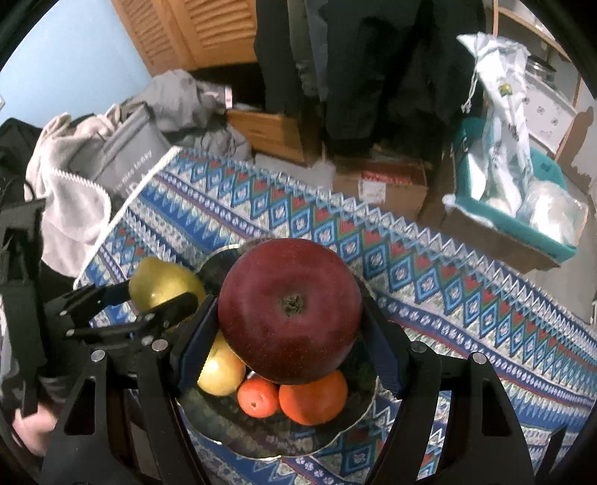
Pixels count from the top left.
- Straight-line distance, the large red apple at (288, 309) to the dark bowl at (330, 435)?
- about 16.1 cm
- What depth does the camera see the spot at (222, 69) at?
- about 70.5 cm
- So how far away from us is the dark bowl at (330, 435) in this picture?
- about 14.8 cm
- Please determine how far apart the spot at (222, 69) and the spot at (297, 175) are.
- about 55.3 cm
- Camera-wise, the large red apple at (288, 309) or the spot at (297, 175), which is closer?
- the large red apple at (288, 309)
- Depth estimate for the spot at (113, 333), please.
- about 10.0 cm
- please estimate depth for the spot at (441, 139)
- about 39.4 cm
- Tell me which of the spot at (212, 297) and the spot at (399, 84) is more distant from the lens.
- the spot at (399, 84)
